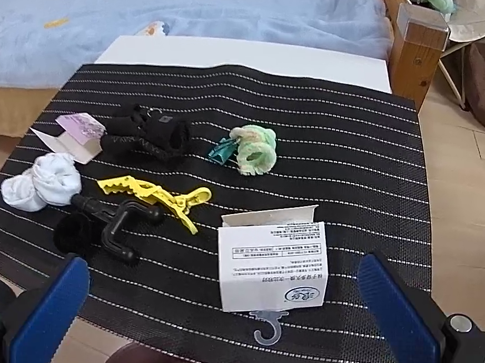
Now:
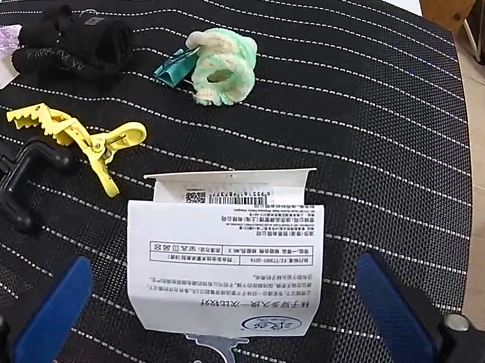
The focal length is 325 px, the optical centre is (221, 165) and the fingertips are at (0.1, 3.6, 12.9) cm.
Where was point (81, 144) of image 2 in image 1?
[168, 202]
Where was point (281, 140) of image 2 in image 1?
[296, 194]
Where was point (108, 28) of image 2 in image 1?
[177, 125]
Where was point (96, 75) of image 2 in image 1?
[168, 157]
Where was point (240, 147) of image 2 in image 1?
[270, 200]
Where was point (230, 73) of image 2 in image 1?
[260, 154]
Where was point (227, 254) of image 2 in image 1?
[274, 251]
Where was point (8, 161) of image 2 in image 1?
[109, 215]
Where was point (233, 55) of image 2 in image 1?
[262, 142]
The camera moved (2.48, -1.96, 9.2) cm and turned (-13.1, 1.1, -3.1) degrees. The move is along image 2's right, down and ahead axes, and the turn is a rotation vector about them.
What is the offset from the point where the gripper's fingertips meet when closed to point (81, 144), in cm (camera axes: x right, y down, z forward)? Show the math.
In image 1: (168, 202)
Lens distortion: too large to triangulate
Depth by eye ≈ 15.2 cm
Right of the camera ≈ -7.0 cm
Down from the camera ≈ -1.1 cm
Offset = (right, down, depth) - fingertips = (-7.0, -1.1, 15.2) - (0.1, 3.6, 12.9) = (-7.1, -4.7, 2.3) cm
If I closed now, would that point be between the fingertips? no
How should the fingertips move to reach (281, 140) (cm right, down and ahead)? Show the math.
In image 1: (296, 194)
Lens distortion: too large to triangulate
Depth by eye ≈ 16.5 cm
Right of the camera = (x - centre x) * depth / focal length = (281 - 221) * 16.5 / 325 = 3.0 cm
Down from the camera = (y - centre y) * depth / focal length = (140 - 165) * 16.5 / 325 = -1.3 cm
Offset = (right, down, depth) - fingertips = (3.0, -1.3, 16.5) - (0.1, 3.6, 12.9) = (2.9, -4.9, 3.6) cm
If I closed now, would that point be between the fingertips? no
